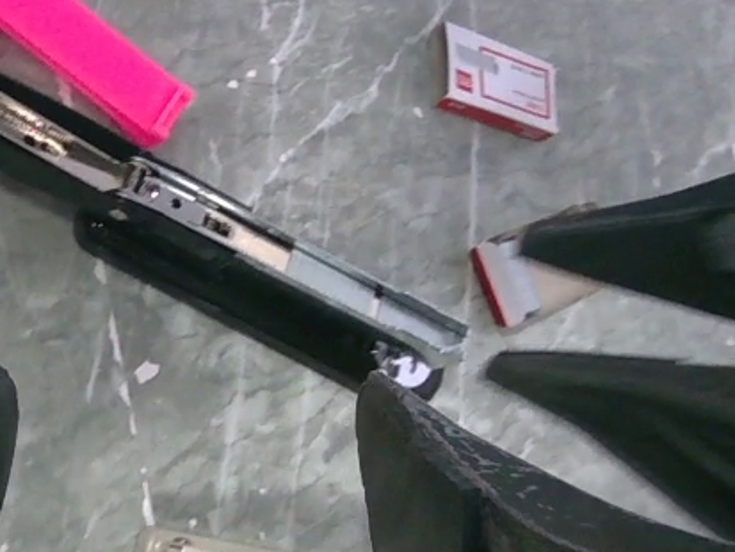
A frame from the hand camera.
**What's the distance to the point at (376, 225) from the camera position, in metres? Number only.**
0.33

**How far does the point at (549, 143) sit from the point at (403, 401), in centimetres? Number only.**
31

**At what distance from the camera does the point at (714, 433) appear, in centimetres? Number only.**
19

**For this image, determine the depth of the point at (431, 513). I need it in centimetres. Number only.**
10

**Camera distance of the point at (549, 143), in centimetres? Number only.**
41

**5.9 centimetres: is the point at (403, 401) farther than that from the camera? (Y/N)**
Y

